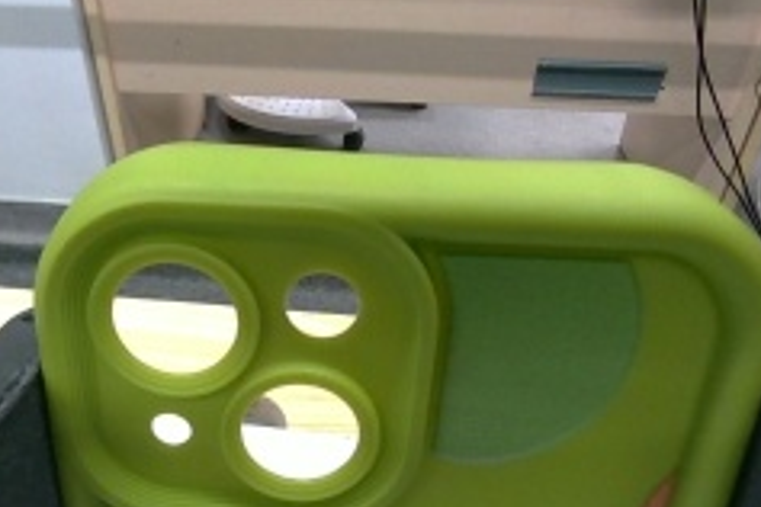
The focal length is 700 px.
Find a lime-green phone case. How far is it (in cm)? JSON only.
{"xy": [550, 360], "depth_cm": 6.8}
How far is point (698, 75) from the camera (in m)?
1.151
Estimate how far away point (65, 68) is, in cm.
130.9
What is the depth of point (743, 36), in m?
1.117
